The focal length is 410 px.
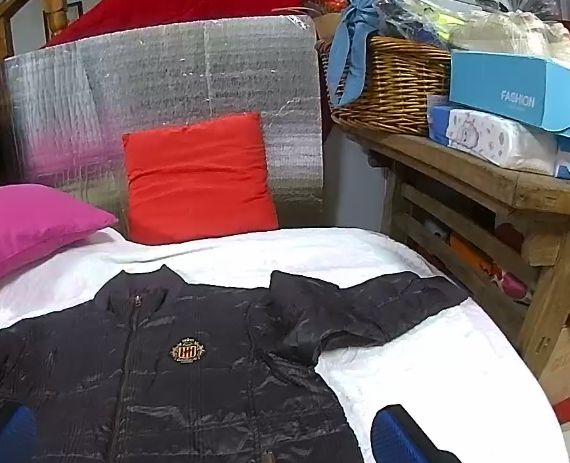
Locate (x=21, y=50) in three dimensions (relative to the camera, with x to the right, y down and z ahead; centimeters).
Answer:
(-84.1, -65.9, 105.7)

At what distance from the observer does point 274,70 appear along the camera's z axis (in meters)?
1.15

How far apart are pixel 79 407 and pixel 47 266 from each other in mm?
440

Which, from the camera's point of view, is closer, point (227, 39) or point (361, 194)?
point (227, 39)

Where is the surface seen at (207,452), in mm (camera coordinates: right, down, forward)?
(-76, 234, 377)

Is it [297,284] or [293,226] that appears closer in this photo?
[297,284]

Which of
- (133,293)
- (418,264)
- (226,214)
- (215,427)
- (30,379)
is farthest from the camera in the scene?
(226,214)

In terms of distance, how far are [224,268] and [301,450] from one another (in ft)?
1.60

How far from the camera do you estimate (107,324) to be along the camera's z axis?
0.60 metres

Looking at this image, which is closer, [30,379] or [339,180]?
[30,379]

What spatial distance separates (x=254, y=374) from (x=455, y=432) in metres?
0.27

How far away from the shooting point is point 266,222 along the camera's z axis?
109.4cm

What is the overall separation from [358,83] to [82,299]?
742 mm

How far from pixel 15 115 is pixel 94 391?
1020 millimetres

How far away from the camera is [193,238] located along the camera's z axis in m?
1.01

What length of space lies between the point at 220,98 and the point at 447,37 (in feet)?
2.26

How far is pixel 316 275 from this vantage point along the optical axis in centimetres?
78.6

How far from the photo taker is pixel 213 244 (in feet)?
3.07

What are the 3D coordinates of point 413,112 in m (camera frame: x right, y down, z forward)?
(0.290, -0.264, 0.836)

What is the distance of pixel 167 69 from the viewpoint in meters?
1.10

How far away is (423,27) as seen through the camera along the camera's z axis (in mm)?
727

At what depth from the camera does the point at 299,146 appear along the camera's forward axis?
1.25 metres

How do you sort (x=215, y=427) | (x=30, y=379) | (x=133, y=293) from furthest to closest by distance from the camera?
(x=133, y=293)
(x=30, y=379)
(x=215, y=427)
